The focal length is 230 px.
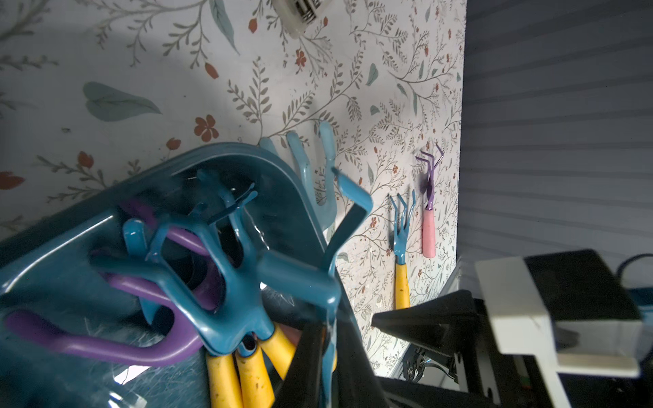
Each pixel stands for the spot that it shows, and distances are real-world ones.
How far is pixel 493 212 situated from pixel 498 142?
0.176 metres

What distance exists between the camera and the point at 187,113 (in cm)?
14.8

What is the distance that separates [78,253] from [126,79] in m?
0.090

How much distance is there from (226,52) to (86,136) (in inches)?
3.78

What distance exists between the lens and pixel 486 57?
53.0cm

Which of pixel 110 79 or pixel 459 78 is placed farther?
pixel 459 78

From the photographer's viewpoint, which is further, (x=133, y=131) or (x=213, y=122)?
(x=213, y=122)

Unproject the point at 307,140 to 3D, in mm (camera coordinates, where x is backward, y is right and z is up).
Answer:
(-223, -17, 57)

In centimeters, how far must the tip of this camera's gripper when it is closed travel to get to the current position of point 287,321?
15.1

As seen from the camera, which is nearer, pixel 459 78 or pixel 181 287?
pixel 181 287

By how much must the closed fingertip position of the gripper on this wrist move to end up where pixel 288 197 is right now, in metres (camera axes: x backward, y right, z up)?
(-0.053, -0.024, 0.054)

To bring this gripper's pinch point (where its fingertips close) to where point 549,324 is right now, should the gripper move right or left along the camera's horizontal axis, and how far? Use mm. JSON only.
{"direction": "right", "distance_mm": 92}

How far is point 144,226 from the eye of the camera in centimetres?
12.3

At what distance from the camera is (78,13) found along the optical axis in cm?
11.0

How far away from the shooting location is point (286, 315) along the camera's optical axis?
0.742 ft

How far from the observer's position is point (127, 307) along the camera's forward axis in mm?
136

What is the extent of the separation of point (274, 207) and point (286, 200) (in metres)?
0.020

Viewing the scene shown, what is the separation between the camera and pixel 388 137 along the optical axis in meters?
0.325

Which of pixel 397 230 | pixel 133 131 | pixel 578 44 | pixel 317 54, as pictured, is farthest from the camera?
pixel 578 44

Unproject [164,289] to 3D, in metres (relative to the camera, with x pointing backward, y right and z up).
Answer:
(-0.105, -0.074, -0.037)

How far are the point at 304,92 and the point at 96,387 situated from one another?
0.238 metres

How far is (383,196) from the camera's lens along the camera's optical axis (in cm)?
33.6

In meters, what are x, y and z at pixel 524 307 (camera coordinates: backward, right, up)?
(-0.098, 0.085, -0.042)

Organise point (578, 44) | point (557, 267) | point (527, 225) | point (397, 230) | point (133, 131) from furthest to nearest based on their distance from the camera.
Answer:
1. point (527, 225)
2. point (578, 44)
3. point (397, 230)
4. point (133, 131)
5. point (557, 267)

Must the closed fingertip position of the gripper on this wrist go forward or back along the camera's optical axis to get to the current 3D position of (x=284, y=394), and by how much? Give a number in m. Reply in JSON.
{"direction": "back", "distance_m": 0.036}

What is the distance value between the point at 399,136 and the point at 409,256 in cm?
21.3

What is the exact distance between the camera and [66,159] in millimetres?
113
